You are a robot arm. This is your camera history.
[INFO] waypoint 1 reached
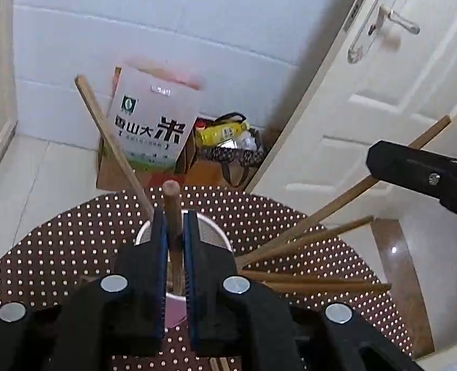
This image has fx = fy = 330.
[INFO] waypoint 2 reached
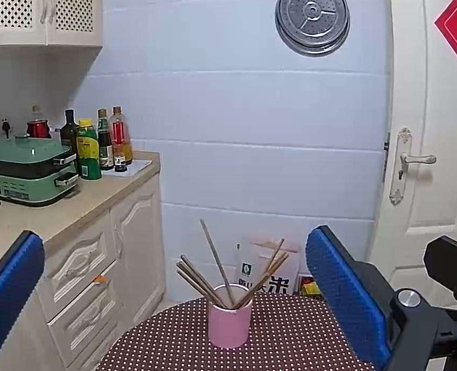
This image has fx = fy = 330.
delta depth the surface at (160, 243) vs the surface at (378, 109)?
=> 0.398 m more distance.
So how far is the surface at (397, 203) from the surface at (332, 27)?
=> My estimate is 0.668 m.
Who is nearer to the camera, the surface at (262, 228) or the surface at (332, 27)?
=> Pretty sure it's the surface at (332, 27).
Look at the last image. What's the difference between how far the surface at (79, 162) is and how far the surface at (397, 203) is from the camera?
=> by 0.158 m
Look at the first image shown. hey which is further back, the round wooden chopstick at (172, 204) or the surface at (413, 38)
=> The surface at (413, 38), by depth.
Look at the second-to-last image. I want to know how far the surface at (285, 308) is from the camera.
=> It's about 0.075 m away.
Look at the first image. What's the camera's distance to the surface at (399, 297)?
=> 1.399 m.
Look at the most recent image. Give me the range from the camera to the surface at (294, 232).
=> It's roughly 1.406 m from the lens.
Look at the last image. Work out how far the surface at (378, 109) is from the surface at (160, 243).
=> It's about 1.139 m.
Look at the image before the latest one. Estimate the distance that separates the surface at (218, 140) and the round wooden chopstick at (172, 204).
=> Just about 1.025 m.
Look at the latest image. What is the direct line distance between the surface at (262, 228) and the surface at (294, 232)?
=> Roughly 0.141 m in a straight line.
